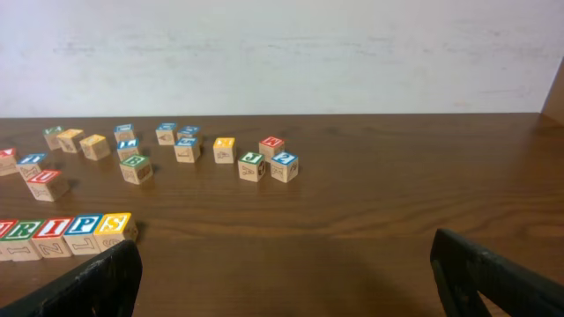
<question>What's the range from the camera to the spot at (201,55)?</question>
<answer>approximately 0.564 metres</answer>
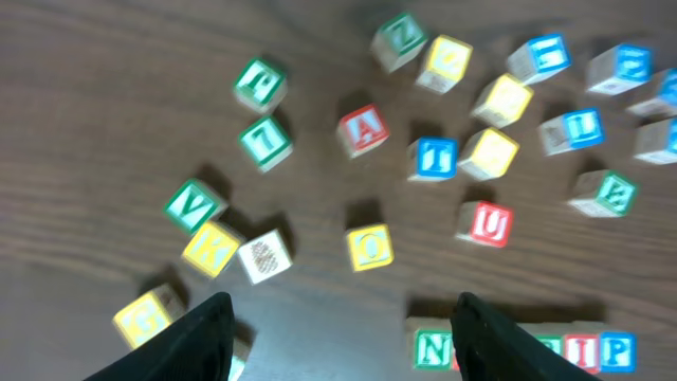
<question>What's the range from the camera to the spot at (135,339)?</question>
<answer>approximately 0.241 metres</answer>
